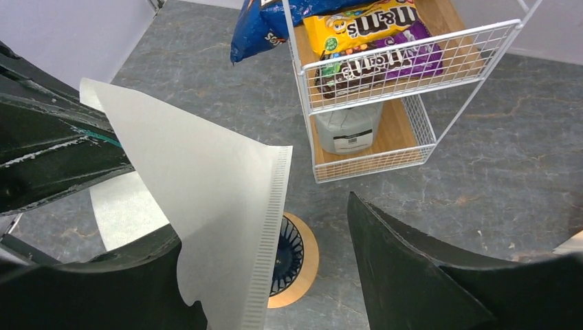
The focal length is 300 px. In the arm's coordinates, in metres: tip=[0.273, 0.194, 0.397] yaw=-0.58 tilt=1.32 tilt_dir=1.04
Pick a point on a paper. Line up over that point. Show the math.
Paper: at (215, 181)
Spot straight below the gripper: (330, 269)
Offset right in the picture ≈ -0.025 m
Offset up in the picture ≈ 0.000 m
Picture right, in the arm's axes = (cos(yaw), sin(yaw)) = (cos(-0.58), sin(-0.58)) = (0.836, -0.548)
Picture up, in the arm's axes = (-sin(yaw), cos(yaw)) = (0.548, 0.836)
Move = offset right × picture right + offset up × picture up = -0.025 × (0.836, -0.548) + 0.000 × (0.548, 0.836) = (-0.021, 0.014) m
Target = tip + move = (0.273, 0.194) + (-0.021, 0.014) = (0.252, 0.208) m
Distance to move = √((-0.021)² + 0.014²) = 0.025 m
Lined up already (within 0.02 m)? 0.025 ≥ 0.02, so no
